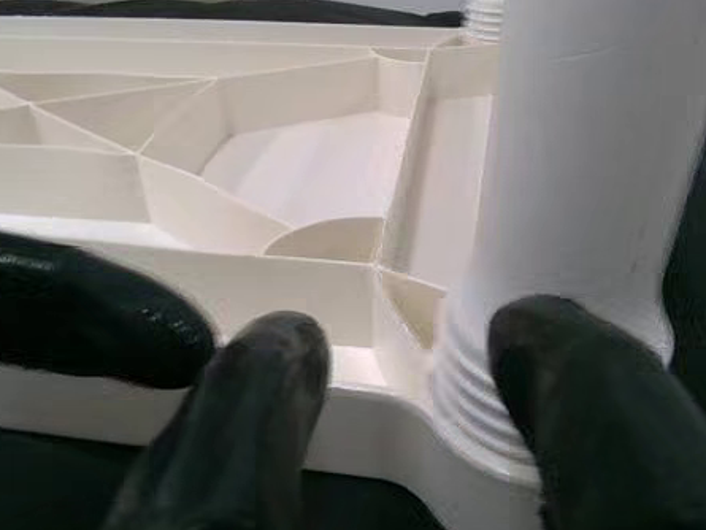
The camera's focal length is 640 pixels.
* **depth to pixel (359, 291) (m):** 0.159
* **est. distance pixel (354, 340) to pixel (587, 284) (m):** 0.072
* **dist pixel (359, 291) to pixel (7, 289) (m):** 0.079
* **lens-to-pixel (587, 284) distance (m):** 0.105
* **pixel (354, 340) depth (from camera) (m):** 0.164
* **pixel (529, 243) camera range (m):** 0.106
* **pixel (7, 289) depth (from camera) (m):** 0.105
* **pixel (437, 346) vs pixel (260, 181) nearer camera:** pixel (437, 346)
